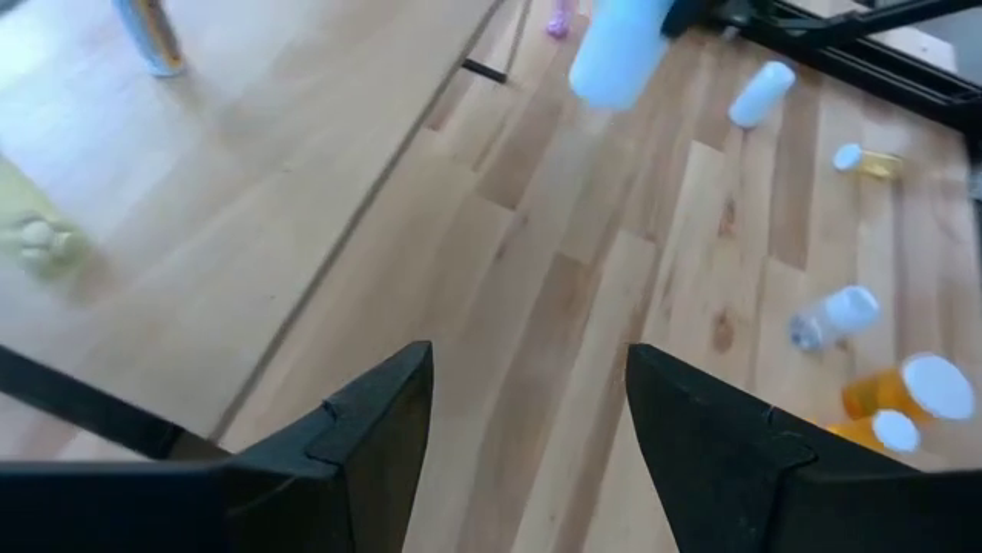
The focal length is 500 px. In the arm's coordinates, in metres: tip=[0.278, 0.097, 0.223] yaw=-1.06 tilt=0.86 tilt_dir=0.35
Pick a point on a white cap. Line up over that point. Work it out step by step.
White cap: at (939, 386)
Where the gripper would land: (445, 486)
Error right in the image ~ 0.333 m
Error up in the image ~ 0.061 m
Image right, in the arm's axes = (cos(yaw), sin(yaw)) = (cos(-1.06), sin(-1.06)) = (0.489, -0.872)
Image up, in the arm's axes = (-sin(yaw), cos(yaw)) = (0.872, 0.489)
Move = error right * image right + error up * image up = 0.333 * (0.489, -0.872) + 0.061 * (0.872, 0.489) = (0.216, -0.261) m
Target = tip + move = (0.278, 0.097) + (0.216, -0.261) = (0.494, -0.164) m
Distance to move = sqrt(0.216**2 + (-0.261)**2) = 0.339 m
Lined up to begin with (within 0.02 m)? 0.339 >= 0.02, so no
